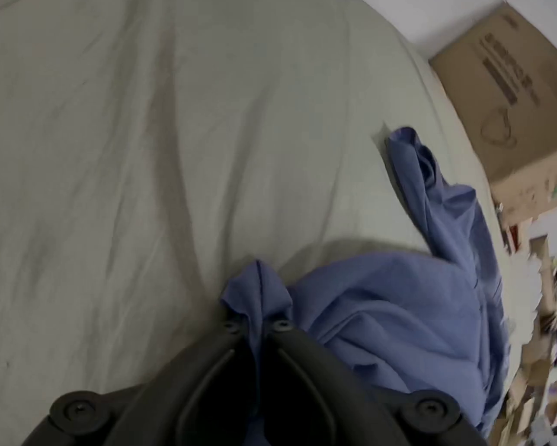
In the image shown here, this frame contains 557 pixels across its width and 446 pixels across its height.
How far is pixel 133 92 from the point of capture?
84 millimetres

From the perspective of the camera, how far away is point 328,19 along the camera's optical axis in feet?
0.877

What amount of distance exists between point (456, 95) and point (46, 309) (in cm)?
106.3

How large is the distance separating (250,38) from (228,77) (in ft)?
0.191

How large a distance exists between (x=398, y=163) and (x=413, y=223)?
0.050 meters

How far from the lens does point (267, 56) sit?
0.470ft

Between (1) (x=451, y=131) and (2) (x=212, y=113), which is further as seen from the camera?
(1) (x=451, y=131)

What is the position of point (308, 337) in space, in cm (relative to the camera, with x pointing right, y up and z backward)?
(1.2, -4.2, -8.4)

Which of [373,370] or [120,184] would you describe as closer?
[120,184]

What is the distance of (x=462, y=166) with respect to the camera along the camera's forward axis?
378 mm

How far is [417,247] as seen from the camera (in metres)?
0.174

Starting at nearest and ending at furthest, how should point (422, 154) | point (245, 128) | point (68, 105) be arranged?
point (68, 105), point (245, 128), point (422, 154)

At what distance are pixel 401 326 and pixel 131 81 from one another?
19.6 centimetres

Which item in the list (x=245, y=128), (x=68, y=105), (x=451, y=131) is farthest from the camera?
(x=451, y=131)

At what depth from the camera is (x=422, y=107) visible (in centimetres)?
34.0

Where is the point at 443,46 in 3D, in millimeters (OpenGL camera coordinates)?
(704, 704, -691)

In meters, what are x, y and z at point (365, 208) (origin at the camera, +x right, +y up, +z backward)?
(0.054, 0.009, -0.147)

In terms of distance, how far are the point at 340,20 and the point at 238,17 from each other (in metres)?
0.258

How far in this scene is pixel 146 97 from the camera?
0.284 feet

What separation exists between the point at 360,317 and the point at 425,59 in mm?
1136

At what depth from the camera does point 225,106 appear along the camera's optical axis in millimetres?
110

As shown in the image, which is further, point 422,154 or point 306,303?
point 422,154

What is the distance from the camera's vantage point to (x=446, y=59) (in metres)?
0.695
